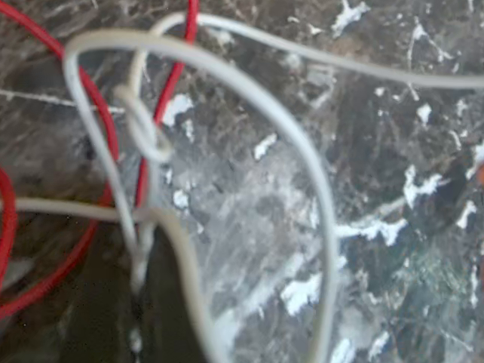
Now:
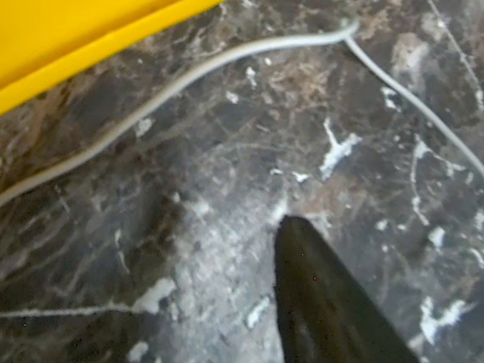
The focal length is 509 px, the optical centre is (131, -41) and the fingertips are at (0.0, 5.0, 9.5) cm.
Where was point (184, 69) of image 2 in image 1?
out of view
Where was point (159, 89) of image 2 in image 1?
out of view
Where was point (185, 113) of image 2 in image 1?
out of view
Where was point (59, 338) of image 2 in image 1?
[76, 130]
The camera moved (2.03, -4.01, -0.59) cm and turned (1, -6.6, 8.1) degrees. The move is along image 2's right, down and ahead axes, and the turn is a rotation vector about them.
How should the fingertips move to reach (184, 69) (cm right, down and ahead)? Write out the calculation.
In image 1: out of view, so can't triangulate
Estimated depth ≈ 12.6 cm
Right of the camera = (x - centre x) · depth / focal length = (184 - 131) · 12.6 / 509 = 1.3 cm
Down from the camera = (y - centre y) · depth / focal length = (69 - (-41)) · 12.6 / 509 = 2.7 cm
Offset = (right, down, depth) - fingertips = (1.3, 2.7, 12.6) - (0.0, 5.0, 9.5) = (1.3, -2.3, 3.1) cm
If I closed now, would that point be between the fingertips? no
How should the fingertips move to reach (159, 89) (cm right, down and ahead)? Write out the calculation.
In image 1: out of view, so can't triangulate
Estimated depth ≈ 12.3 cm
Right of the camera ≈ 0.7 cm
Down from the camera ≈ 2.9 cm
Offset = (right, down, depth) - fingertips = (0.7, 2.9, 12.3) - (0.0, 5.0, 9.5) = (0.7, -2.1, 2.8) cm
If I closed now, would that point be between the fingertips? no
